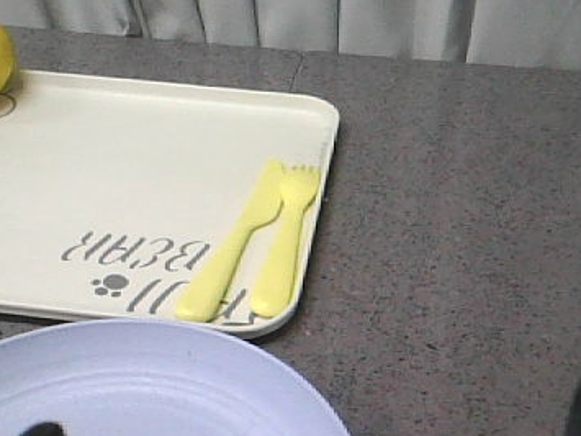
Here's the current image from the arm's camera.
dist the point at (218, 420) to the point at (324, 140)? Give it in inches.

10.5

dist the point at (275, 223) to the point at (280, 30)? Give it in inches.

10.9

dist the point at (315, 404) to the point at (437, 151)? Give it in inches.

11.1

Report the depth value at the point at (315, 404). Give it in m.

0.350

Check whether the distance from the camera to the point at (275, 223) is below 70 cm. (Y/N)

Y

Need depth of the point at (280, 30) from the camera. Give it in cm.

72.0

